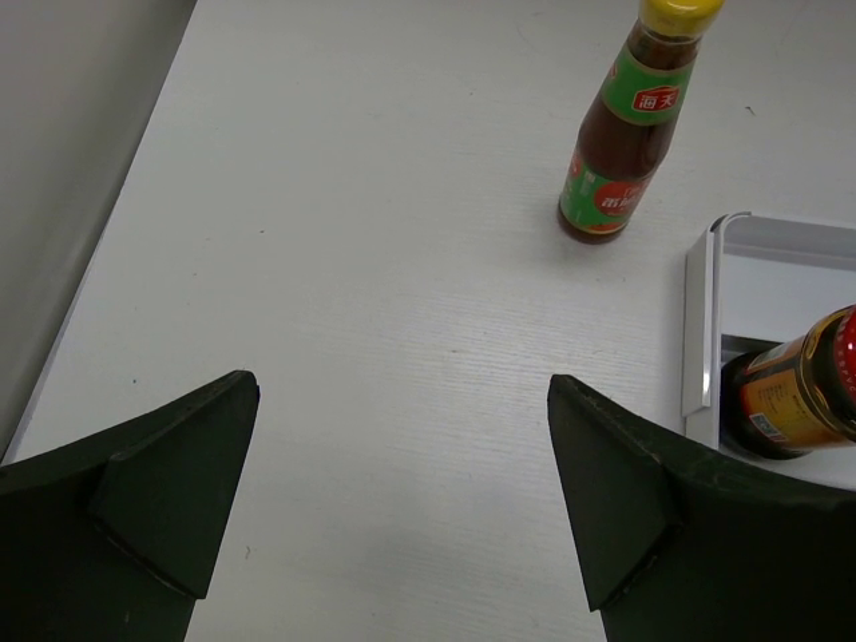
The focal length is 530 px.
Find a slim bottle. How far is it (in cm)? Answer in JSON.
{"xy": [629, 123], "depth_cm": 27.7}
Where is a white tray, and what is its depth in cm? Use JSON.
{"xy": [765, 274], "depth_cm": 36.2}
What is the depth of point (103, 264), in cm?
42.5
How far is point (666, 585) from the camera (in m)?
0.076
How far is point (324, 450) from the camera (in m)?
0.360
